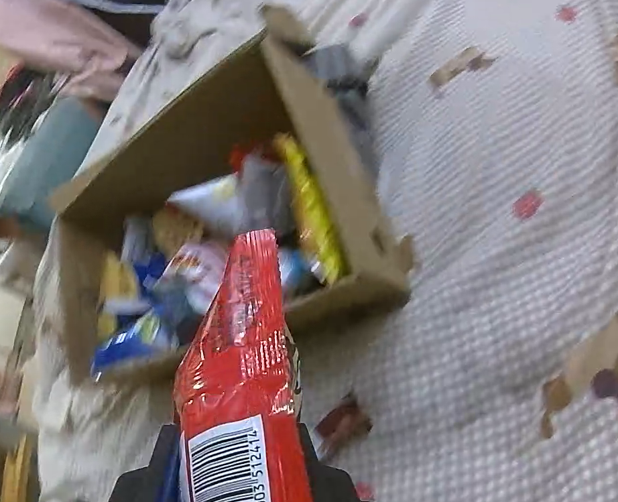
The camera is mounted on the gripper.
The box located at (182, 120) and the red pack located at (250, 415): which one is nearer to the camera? the red pack
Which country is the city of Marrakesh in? Marrakesh is in Morocco.
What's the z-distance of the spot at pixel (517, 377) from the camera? I'd say 7.7 inches.
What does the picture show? A gripper holds a shiny red packet with a barcode near an open cardboard box of assorted packets on a patterned cloth.
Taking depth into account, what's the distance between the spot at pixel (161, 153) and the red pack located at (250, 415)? Just about 12.0 inches.
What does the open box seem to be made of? Brown cardboard
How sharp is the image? Somewhat blurry and grainy
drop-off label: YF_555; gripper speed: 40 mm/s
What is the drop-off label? The drop-off label is YF_555.
